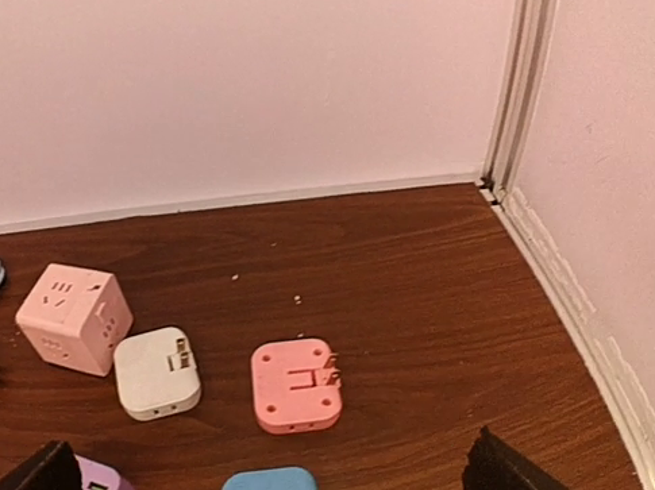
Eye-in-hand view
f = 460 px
camera depth of the pink adapter @ 296,375:
29.7 cm
width of the pink adapter @ 296,375 in scene:
5.7 cm
depth at the white adapter @ 158,385:
29.7 cm
